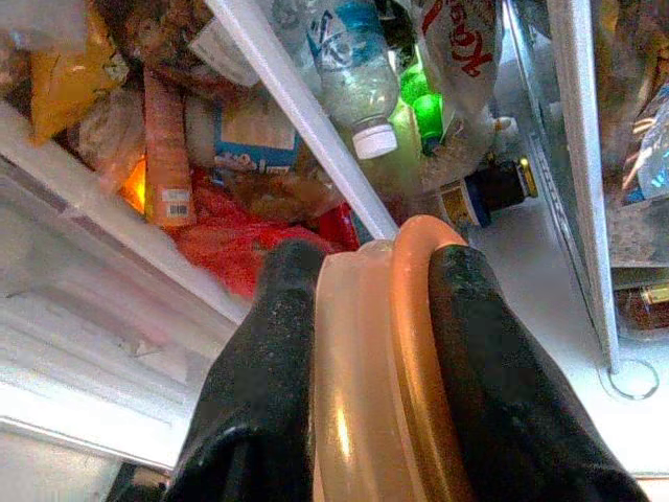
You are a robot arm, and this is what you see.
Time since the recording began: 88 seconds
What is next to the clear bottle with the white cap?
A bright green object is next to the clear bottle.

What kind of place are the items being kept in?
On the shelves of what looks like a fridge

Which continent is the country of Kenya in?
Kenya is in Africa.

Please report the distance between the lens and the container at x=382, y=365.
7.2 cm

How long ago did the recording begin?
The recording began 88 seconds ago.

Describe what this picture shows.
A gripper with black sides and an orange and pale middle part reaches toward white-edged shelves crowded with bottles, bags and packets.

Does the spot at pixel x=643, y=149 lie beyond 32 cm of the camera?
no

Please estimate how far the spot at pixel x=281, y=48 lies from the container at x=382, y=365.
23.3 cm

What's the range from the camera to the spot at pixel x=133, y=421?
67.6 cm

